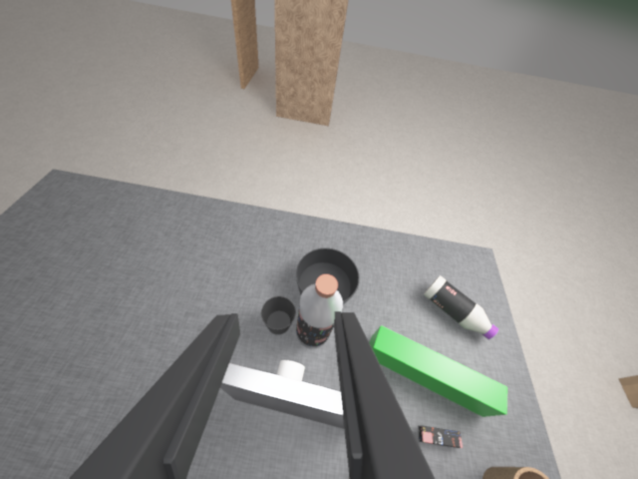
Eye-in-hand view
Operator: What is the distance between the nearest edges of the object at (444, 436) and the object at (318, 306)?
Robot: 0.20m.
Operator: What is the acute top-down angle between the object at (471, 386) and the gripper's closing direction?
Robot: 26°.
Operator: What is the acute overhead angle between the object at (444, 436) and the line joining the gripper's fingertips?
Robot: 8°.
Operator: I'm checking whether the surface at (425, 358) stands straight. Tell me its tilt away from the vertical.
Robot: 90°.
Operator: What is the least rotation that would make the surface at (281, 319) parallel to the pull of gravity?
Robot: 90°.
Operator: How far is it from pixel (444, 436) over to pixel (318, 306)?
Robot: 0.31m.
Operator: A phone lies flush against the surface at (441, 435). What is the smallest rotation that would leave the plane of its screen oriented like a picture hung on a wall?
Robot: 90°.
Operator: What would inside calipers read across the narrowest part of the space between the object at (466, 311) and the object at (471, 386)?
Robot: 0.09m.
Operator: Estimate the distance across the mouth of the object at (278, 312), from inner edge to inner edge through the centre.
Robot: 0.06m.
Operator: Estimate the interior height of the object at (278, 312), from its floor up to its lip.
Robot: 0.05m.
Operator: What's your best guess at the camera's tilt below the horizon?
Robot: 53°.
